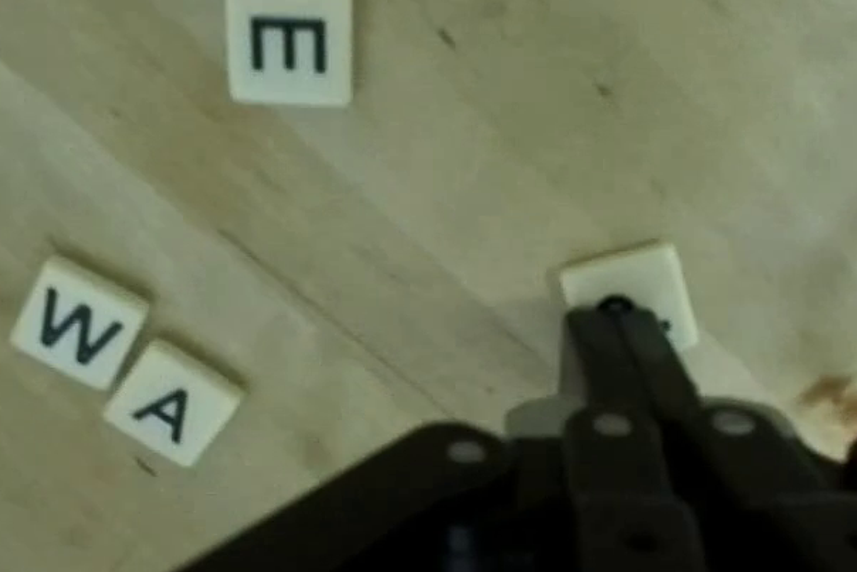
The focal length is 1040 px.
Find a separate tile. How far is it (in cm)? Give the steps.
Location: (78, 324)
Opposite edges: (28, 298), (131, 349)
Size in pixels = sqrt((131 - 28)^2 + (349 - 298)^2) = 115 px
Real size: about 1.9 cm
Distance = focal length * real size / size in pixels = 1040 * 1.9 / 115 = 17.2 cm
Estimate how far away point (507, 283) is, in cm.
17.2
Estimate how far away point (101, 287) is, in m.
0.175
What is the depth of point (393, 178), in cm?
16.6
